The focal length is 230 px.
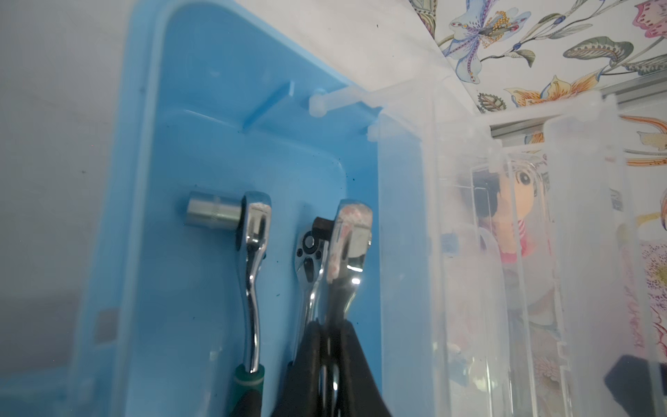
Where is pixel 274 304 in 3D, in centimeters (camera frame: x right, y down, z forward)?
(-3.6, 6.2, 15.1)

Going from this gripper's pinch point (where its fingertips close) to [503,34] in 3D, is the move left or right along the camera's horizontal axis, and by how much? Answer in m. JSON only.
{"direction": "right", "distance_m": 0.302}

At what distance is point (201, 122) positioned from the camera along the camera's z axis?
130mm

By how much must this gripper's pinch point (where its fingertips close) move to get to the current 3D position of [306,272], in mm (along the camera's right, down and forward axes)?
(-15, -8, 59)

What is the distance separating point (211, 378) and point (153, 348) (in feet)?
0.110

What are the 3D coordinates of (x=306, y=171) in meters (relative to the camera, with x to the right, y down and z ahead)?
(-0.018, -0.022, 0.178)

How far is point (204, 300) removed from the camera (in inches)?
4.95

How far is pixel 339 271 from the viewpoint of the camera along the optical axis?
0.088 metres

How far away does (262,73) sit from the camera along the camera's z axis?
10.1cm

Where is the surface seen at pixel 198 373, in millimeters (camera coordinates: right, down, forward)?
(-68, 82, 120)

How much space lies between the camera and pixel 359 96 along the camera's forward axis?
113 mm

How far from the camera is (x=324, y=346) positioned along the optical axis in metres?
0.082

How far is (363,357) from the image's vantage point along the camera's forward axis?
0.073 m

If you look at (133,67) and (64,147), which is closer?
(133,67)

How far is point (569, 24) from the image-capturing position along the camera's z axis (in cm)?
37.9

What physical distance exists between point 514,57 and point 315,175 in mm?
506

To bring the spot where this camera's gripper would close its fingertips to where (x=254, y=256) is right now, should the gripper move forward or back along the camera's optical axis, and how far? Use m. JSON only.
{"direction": "forward", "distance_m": 0.034}

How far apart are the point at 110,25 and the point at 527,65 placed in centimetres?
62.5

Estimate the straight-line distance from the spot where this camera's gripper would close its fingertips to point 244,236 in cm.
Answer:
6.5

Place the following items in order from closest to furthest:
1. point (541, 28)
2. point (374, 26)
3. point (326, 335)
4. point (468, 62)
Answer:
1. point (326, 335)
2. point (374, 26)
3. point (541, 28)
4. point (468, 62)

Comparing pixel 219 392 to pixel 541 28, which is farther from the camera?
pixel 541 28

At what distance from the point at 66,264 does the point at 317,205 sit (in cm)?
13.2

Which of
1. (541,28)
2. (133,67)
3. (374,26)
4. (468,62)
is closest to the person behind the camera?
(133,67)

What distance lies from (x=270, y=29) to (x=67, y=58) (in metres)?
0.093

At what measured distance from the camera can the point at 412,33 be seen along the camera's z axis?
333mm

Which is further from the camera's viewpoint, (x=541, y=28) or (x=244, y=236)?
(x=541, y=28)

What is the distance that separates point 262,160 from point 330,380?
4.74 inches
